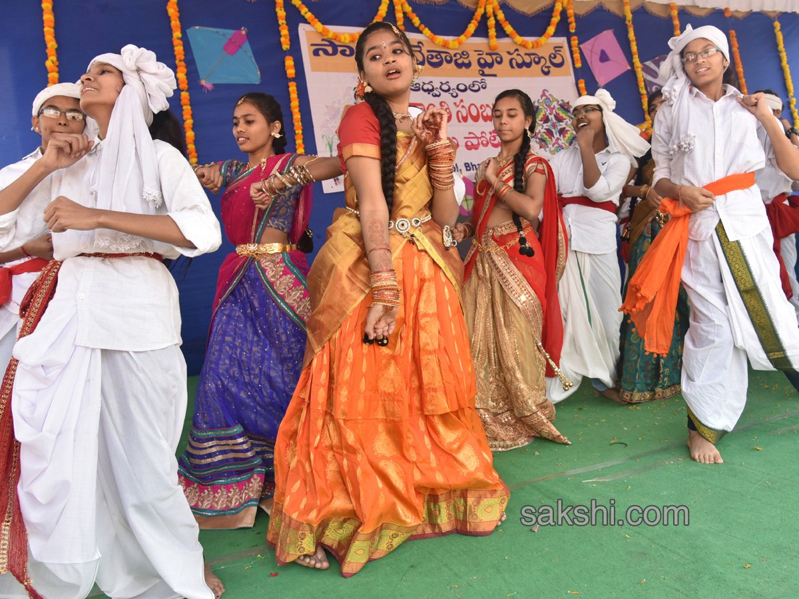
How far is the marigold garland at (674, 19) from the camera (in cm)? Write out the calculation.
Edges: (672, 2), (677, 36)
Physical size ~ 34.2 cm
Size in pixels = sqrt((677 - 672)**2 + (36 - 2)**2) = 34 px
Focal length ~ 590 px
Distance from the camera = focal length * physical size / size in pixels = 590 * 34.2 / 34 = 593.5 cm
